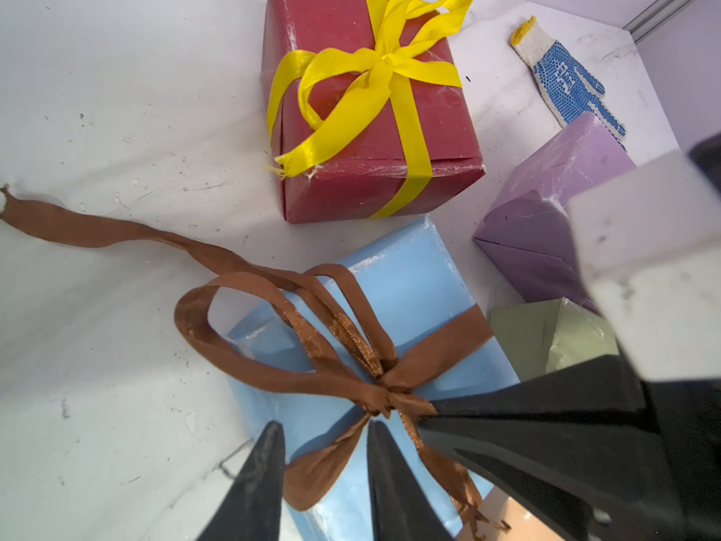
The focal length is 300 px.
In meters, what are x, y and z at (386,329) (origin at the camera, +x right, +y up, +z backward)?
(0.012, -0.028, -0.156)

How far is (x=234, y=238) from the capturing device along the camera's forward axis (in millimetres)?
210

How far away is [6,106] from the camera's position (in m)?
0.17

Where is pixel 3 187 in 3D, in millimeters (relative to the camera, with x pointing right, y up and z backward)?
(-211, 46, -158)

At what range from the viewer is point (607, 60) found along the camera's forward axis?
0.53 m

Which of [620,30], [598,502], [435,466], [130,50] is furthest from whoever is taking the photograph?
[620,30]

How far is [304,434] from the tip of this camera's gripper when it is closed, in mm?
38

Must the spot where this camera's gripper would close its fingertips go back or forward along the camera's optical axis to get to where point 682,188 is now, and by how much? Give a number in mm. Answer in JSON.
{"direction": "back", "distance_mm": 37}

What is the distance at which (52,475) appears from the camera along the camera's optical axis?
0.14m

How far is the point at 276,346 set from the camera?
129mm

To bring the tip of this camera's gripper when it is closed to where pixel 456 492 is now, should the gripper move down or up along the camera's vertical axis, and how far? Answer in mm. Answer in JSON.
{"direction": "down", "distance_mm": 50}

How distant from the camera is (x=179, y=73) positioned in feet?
0.72

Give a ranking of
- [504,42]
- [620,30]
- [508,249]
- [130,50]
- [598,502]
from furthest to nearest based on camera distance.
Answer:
[620,30]
[504,42]
[508,249]
[130,50]
[598,502]

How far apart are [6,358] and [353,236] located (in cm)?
22.3

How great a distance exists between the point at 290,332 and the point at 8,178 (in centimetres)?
19.8

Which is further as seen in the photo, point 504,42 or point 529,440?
point 504,42

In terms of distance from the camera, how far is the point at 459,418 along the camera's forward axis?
0.13 metres

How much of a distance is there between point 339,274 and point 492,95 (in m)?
0.34

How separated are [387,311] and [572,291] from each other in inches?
7.68

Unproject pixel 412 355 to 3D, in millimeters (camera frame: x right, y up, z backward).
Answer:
(25, -39, -152)

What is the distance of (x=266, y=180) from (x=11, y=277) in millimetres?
161

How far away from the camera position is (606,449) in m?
0.10

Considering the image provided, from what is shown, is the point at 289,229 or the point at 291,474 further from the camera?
the point at 289,229

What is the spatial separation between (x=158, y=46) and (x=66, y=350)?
0.21 m

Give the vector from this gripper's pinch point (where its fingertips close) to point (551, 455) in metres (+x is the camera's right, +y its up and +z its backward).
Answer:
(0.071, -0.007, -0.011)

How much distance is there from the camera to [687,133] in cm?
60.1

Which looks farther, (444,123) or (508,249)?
(508,249)
